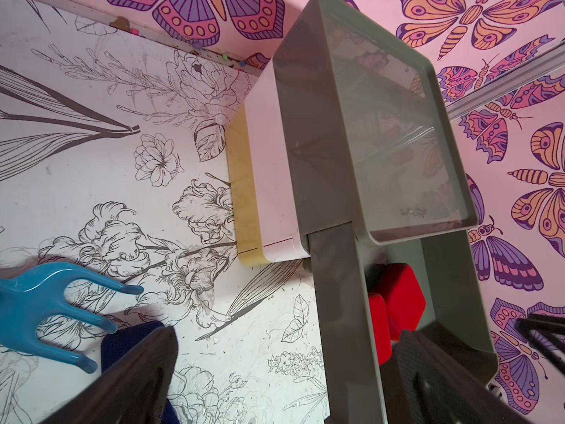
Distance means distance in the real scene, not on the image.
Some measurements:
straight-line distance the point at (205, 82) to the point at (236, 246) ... 23.9 centimetres
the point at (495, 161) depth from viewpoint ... 62.9 centimetres
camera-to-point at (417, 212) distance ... 20.8 centimetres
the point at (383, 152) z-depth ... 20.0 centimetres
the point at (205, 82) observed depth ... 36.5 centimetres
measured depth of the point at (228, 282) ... 31.8 centimetres
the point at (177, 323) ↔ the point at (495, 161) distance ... 82.2 centimetres
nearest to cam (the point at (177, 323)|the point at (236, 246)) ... the point at (177, 323)
